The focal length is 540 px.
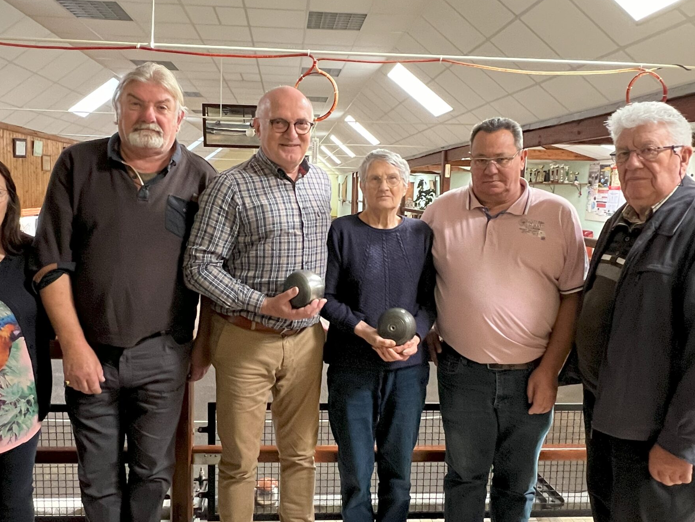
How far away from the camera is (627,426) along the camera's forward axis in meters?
1.49

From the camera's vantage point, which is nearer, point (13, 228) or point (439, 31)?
point (13, 228)

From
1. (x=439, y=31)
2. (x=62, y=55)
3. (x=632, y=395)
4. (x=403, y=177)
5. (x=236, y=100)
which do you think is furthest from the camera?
(x=236, y=100)

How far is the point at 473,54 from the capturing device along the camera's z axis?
5924 millimetres

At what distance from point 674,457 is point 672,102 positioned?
449cm

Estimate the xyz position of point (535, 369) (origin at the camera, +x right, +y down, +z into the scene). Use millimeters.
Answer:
(598, 345, 1771)

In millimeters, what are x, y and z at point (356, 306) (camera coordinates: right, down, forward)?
(27, 146, 1765)

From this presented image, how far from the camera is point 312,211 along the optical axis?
1734mm

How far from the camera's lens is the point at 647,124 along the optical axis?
59.5 inches

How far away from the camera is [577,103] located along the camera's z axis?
5.96 meters

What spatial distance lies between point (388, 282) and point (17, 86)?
310 inches

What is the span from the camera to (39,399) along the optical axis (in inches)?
60.9

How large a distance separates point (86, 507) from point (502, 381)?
1370mm

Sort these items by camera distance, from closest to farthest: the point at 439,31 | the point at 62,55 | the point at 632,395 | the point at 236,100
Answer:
the point at 632,395 < the point at 439,31 < the point at 62,55 < the point at 236,100

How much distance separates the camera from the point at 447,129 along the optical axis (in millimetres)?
9474

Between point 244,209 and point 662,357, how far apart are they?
1220 millimetres

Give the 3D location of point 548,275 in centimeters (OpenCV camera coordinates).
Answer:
(64, 4, 177)

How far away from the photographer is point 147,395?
1.65 m

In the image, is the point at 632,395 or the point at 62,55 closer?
the point at 632,395

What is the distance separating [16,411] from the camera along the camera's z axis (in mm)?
1483

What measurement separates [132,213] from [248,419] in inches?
29.3

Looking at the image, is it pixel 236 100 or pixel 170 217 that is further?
pixel 236 100

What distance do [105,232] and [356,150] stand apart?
16113 mm
